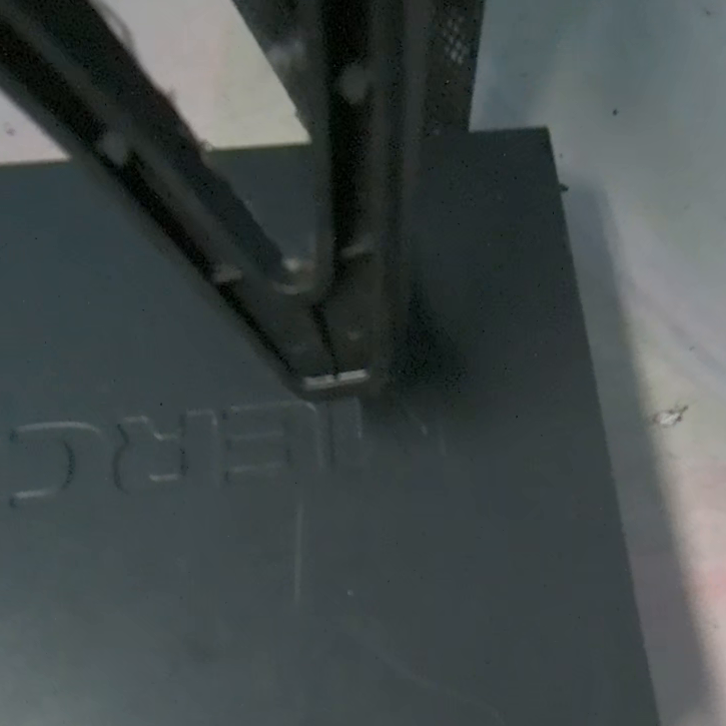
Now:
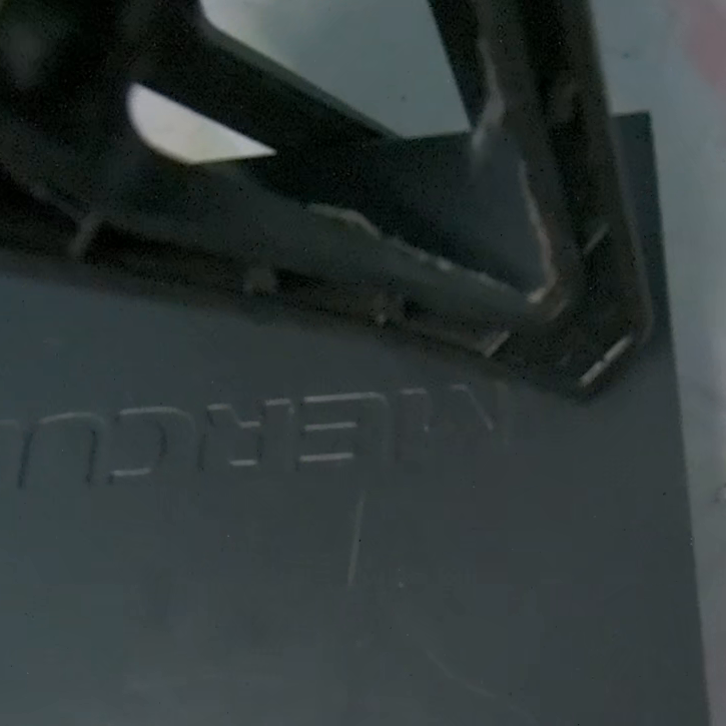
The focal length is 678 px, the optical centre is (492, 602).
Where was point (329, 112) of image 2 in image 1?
moved
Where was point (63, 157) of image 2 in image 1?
moved
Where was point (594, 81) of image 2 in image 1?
moved
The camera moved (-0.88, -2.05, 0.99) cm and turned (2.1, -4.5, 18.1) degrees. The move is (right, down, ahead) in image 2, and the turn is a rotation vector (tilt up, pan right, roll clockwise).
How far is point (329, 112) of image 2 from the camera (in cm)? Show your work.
Match in image 1: it moved, so can't triangulate
Depth by eye: about 11.9 cm
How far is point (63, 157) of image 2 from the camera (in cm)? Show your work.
Match in image 1: it moved, so can't triangulate
Depth by eye: about 6.1 cm
